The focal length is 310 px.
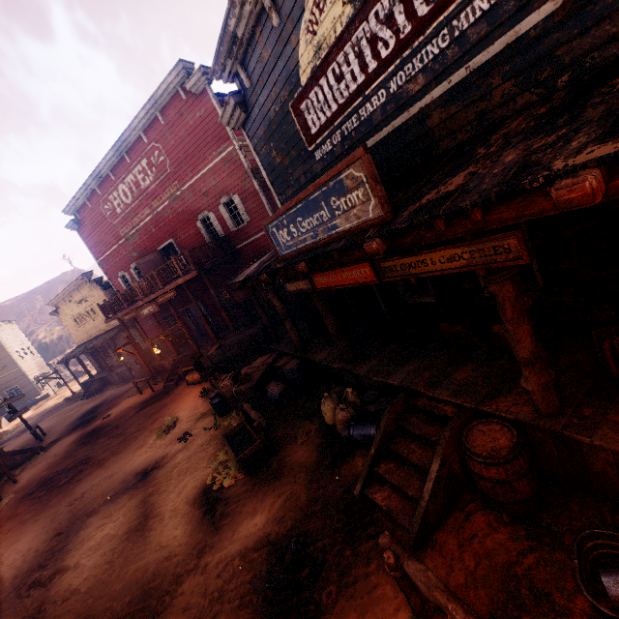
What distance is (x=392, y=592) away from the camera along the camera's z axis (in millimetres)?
3654

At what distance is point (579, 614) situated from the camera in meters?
2.84

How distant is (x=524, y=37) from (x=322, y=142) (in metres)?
3.99

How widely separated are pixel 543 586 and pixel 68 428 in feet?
78.9

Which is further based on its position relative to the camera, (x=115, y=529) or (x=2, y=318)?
(x=2, y=318)

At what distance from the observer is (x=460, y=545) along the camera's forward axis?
3770mm

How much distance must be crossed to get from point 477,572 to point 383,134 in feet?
21.0

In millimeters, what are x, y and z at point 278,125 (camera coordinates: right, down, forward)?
(-783, -4590, 7711)

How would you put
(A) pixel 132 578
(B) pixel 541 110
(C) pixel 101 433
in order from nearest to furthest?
(B) pixel 541 110 < (A) pixel 132 578 < (C) pixel 101 433

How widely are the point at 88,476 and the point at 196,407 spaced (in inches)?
163

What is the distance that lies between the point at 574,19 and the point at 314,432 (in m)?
7.52

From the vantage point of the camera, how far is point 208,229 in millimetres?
17266

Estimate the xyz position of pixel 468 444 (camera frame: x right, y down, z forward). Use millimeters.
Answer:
(1945, 1649, 3783)

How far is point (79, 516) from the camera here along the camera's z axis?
8.67 metres

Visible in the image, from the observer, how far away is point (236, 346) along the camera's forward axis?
39.5 ft

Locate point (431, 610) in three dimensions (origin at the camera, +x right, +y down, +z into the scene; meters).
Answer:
(1.31, 3.23, 3.32)

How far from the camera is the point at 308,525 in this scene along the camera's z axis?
5.02 m

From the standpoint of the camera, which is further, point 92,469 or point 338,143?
point 92,469

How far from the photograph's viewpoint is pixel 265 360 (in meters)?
10.8

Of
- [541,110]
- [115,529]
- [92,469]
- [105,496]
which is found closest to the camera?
[541,110]

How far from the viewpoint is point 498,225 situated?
2.70 metres

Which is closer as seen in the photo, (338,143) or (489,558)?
(489,558)

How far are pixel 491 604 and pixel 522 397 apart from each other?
225 centimetres
